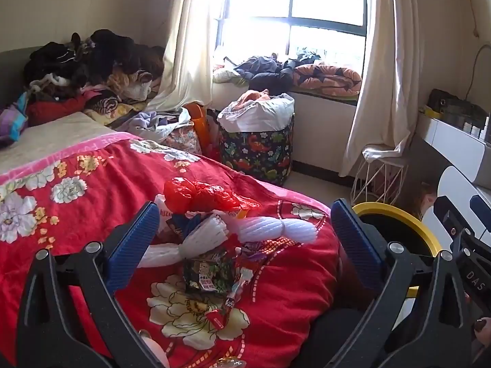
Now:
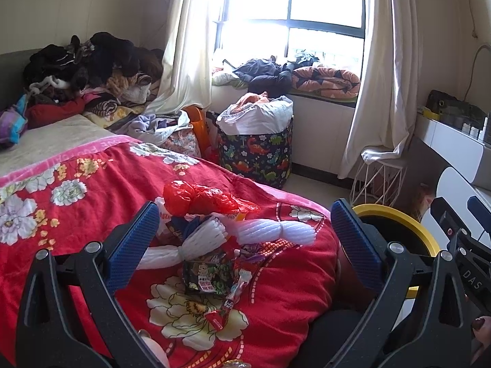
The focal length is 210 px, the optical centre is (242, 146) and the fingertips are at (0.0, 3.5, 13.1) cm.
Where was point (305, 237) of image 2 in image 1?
[307, 235]
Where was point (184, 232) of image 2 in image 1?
[184, 229]
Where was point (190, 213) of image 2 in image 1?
[191, 210]
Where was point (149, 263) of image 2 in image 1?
[149, 261]
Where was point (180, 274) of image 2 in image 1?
[181, 272]
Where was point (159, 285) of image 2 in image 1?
[159, 284]
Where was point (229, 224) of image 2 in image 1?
[230, 222]
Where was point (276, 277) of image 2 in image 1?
[277, 275]
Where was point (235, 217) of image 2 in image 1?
[236, 215]
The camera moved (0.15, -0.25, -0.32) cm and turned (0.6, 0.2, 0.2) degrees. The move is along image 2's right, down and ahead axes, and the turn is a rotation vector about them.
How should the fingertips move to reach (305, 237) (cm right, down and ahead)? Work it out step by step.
Match in image 1: (307, 235)
Lens distortion: too large to triangulate
Depth: about 31.3 cm
Right of the camera: about 10.4 cm
Down from the camera: about 14.9 cm
From the fingertips = (right, down, depth) - fingertips = (10.4, 14.9, 31.3) - (0.0, 3.5, 13.1) = (10.4, 11.4, 18.2) cm
Would the fingertips close on that exact spot? no
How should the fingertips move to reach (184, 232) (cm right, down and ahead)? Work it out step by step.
Match in image 1: (184, 229)
Lens distortion: small
Without the rotation = (184, 229) rotated by (-0.6, -0.2, -0.2) degrees = (183, 232)
Shift in x = 183 - 184 = -1 px, too small to triangulate
Depth: about 27.4 cm
Right of the camera: about -8.3 cm
Down from the camera: about 12.2 cm
From the fingertips = (right, down, depth) - fingertips = (-8.3, 12.2, 27.4) - (0.0, 3.5, 13.1) = (-8.3, 8.7, 14.3) cm
Would the fingertips close on that exact spot? no
